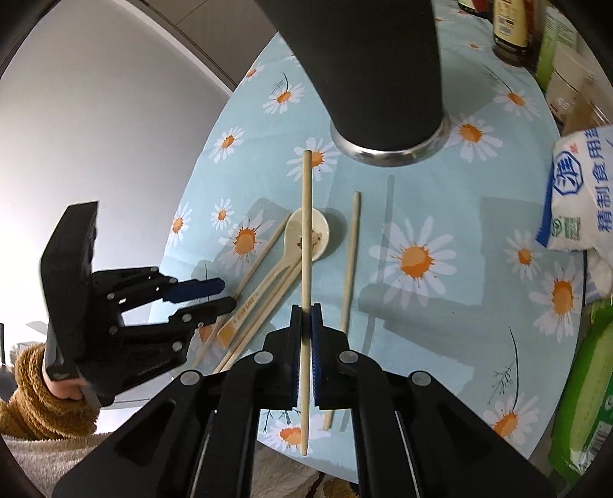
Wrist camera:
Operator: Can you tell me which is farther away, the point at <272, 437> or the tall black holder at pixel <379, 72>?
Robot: the point at <272, 437>
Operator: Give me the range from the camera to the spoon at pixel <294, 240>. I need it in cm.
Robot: approx. 19.6 centimetres
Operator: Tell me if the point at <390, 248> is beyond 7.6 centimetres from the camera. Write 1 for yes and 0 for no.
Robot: 1
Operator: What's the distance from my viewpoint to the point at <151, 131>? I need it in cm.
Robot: approx. 102.7 centimetres
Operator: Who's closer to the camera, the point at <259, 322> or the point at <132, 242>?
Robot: the point at <259, 322>
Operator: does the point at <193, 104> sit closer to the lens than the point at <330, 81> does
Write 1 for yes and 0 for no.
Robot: 0
